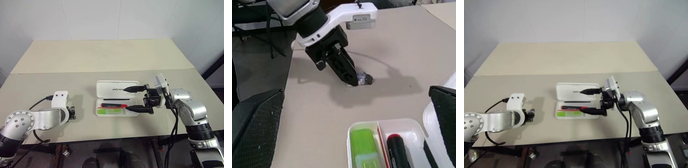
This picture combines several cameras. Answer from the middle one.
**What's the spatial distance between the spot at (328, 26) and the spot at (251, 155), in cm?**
Just about 24.6cm.

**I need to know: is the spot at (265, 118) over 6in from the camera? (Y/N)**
N

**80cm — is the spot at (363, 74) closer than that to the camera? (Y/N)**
Y

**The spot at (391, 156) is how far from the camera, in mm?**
233mm.

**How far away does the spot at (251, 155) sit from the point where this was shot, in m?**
The camera is 0.067m from the spot at (251, 155).

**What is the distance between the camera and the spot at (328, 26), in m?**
About 0.291m.

